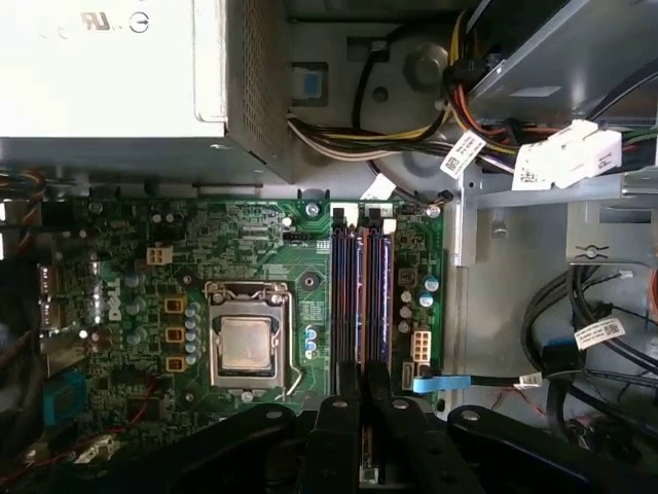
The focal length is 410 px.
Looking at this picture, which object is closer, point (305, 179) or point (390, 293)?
point (390, 293)

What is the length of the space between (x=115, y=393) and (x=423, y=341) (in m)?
0.20

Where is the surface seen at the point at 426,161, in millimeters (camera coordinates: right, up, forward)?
(60, 56, 252)

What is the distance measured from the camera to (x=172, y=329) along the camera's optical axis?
0.804 ft

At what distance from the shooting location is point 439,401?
26.3 centimetres

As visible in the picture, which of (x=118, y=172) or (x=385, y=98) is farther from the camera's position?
(x=385, y=98)

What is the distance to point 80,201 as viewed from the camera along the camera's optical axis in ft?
0.81

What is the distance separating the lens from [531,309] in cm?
25.9

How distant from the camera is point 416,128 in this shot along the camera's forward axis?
9.75 inches

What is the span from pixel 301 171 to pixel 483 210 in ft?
0.39

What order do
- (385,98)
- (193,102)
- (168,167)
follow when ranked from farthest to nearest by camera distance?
(385,98), (168,167), (193,102)

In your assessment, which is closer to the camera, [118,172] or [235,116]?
[235,116]

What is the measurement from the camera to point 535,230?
0.26m

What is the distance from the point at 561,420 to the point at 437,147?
163mm

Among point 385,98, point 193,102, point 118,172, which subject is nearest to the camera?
point 193,102

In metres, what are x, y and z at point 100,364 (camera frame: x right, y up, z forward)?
(-0.145, -0.072, 0.254)

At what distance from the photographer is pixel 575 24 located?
11.7 centimetres

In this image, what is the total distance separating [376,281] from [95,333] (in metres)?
0.18

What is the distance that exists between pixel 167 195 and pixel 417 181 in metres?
0.15

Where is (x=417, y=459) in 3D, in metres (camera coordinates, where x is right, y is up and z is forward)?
(0.018, -0.044, 0.085)

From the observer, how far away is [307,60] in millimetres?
246

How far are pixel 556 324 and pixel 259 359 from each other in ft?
0.63

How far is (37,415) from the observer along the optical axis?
202mm
